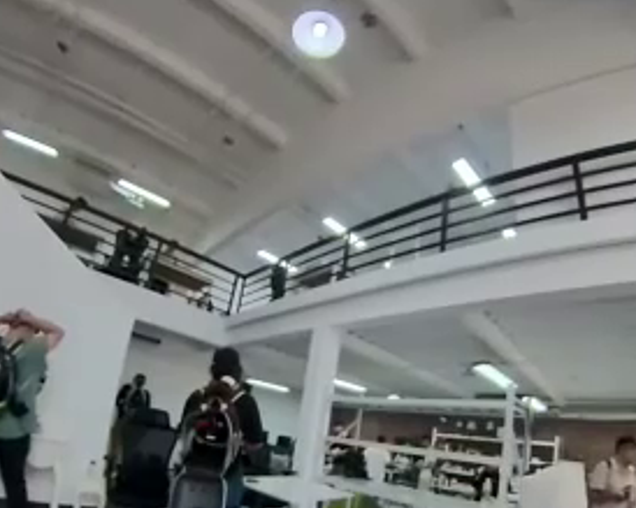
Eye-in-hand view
Report the depth value at the point at (632, 404). 4.71 metres.
Camera distance of the point at (340, 140)? 5.64 metres.
how far is it the point at (632, 404) to the point at (340, 140) 7.02 metres.
